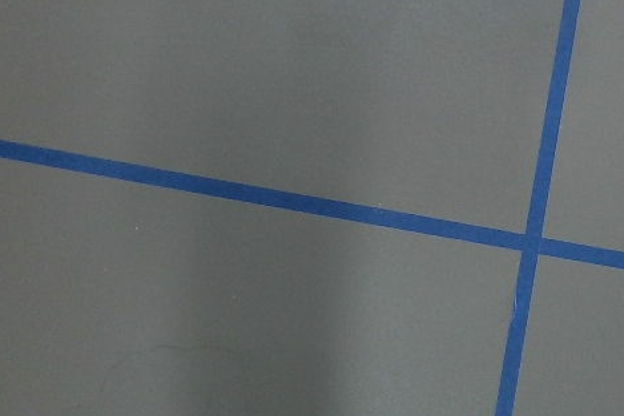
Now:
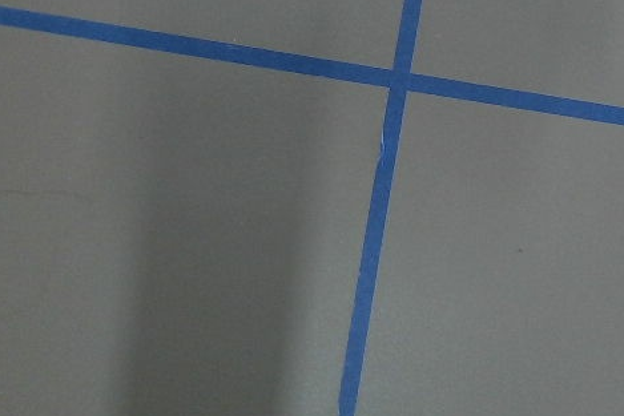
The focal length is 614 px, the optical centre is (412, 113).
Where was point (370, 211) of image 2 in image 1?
[503, 371]
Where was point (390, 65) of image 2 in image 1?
[523, 230]
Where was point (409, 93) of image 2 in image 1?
[540, 257]
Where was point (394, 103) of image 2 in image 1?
[526, 265]
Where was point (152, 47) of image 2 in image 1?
[302, 209]
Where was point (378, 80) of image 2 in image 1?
[511, 243]
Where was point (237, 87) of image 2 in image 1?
[380, 248]
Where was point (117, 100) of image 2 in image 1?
[268, 260]
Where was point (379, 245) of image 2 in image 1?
[511, 403]
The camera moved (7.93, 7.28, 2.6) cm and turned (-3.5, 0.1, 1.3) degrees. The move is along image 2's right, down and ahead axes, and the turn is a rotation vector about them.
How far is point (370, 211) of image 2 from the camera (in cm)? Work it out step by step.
In image 1: (503, 371)
Lens distortion: small
Corrected for the turn = (503, 371) rotated by (3.5, -0.1, -1.3) degrees = (505, 326)
Parallax in x = 505 - 370 = 135 px
Pixels from centre = 505 - 412 = 93 px
Depth = (focal length × move right - pixels from centre × move ahead) / parallax = (614 × 7.93 - 93 × 2.6) / 135 = (4869.02 - 241.8) / 135 = 4627.22 / 135 = 34.3 cm
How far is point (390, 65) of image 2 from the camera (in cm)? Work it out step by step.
In image 1: (523, 230)
Lens distortion: small
Corrected for the turn = (523, 230) rotated by (3.5, -0.1, -1.3) degrees = (523, 189)
Parallax in x = 523 - 390 = 133 px
Pixels from centre = 523 - 412 = 111 px
Depth = (focal length × move right - pixels from centre × move ahead) / parallax = (614 × 7.93 - 111 × 2.6) / 133 = (4869.02 - 288.6) / 133 = 4580.42 / 133 = 34.4 cm
